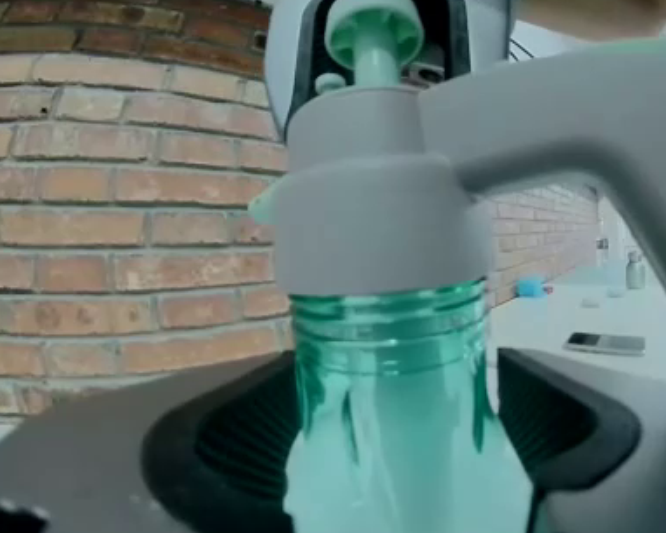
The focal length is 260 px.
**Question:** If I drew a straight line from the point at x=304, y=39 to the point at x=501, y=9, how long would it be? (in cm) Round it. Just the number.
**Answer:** 9

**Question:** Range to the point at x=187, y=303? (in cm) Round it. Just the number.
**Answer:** 39

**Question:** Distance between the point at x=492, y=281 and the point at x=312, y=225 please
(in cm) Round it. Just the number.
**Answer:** 85

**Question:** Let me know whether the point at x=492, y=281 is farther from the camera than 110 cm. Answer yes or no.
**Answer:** No.

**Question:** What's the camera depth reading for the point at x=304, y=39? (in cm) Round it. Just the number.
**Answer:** 9

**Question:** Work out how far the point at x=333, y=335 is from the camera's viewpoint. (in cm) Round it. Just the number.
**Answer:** 7

